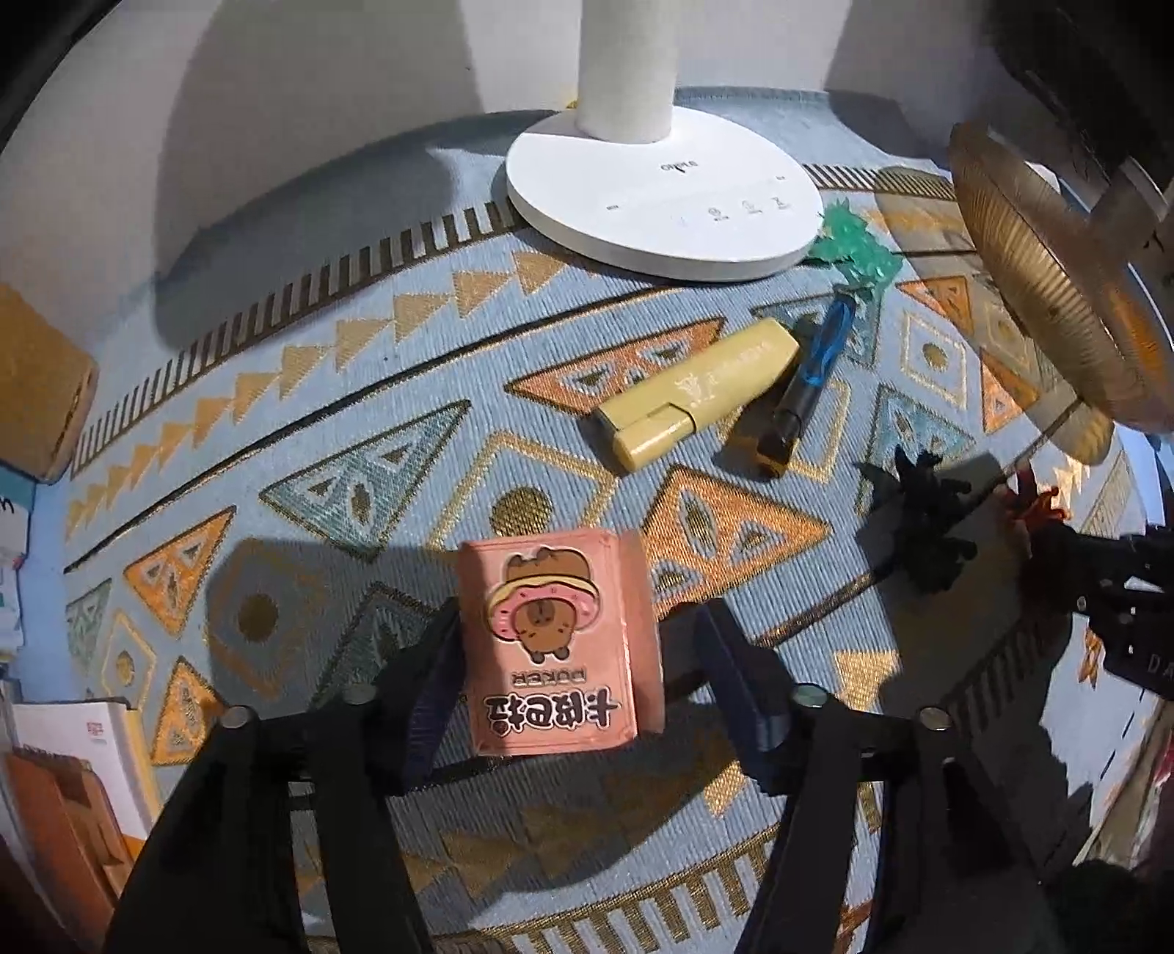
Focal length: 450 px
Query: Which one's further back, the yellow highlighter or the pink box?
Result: the yellow highlighter
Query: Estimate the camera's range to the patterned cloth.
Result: 13.8 centimetres
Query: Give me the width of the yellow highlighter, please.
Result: 2.2 centimetres
